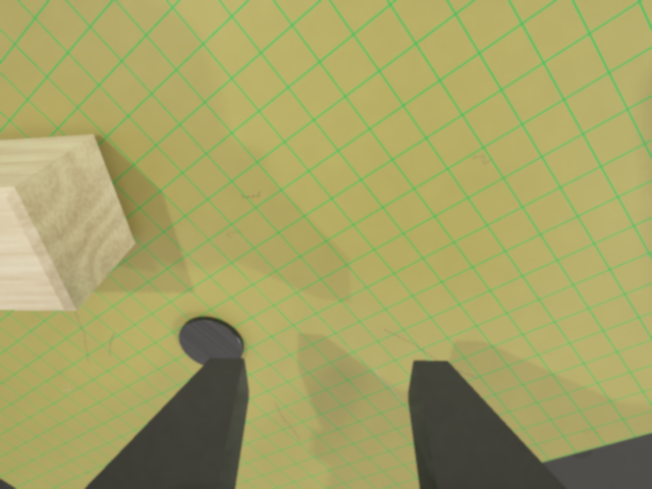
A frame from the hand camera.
distance from camera to the cube at 56,222?
=> Approx. 0.095 m.
Report the depth value at pixel 41,470.
=> Approx. 0.194 m.
From the camera's point of view, is pixel 325,39 or pixel 393,436 farther away?
=> Pixel 393,436.
What's the camera depth reading for the coin at 210,339?
=> Approx. 0.135 m.
From the camera, how far is pixel 5,390?
=> Approx. 0.167 m.
Is the gap between the camera and pixel 517,147 smaller than 0.06 m? Return a boolean.
=> False
Need depth of pixel 285,164 from the camera.
=> Approx. 0.105 m.
Where along the depth axis is pixel 62,99, counting from the camera?
=> Approx. 0.105 m.
